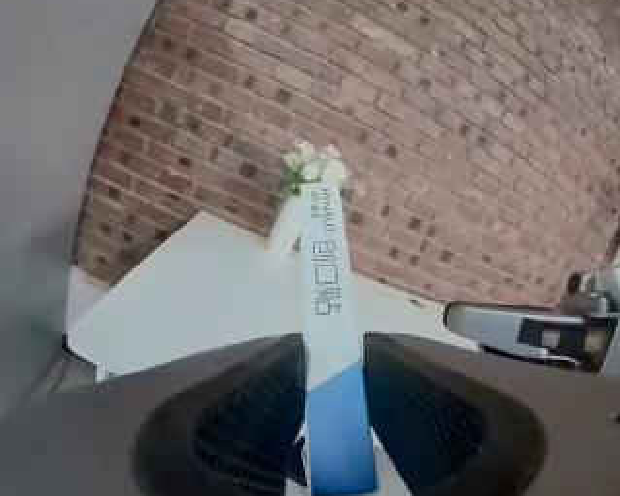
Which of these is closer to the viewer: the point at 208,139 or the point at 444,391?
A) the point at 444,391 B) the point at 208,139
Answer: A)
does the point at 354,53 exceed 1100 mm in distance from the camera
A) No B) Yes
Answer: A)
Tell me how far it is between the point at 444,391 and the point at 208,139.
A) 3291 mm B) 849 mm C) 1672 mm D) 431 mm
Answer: B)
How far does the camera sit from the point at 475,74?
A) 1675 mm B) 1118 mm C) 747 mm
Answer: C)
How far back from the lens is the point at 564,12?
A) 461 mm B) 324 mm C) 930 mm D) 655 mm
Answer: D)
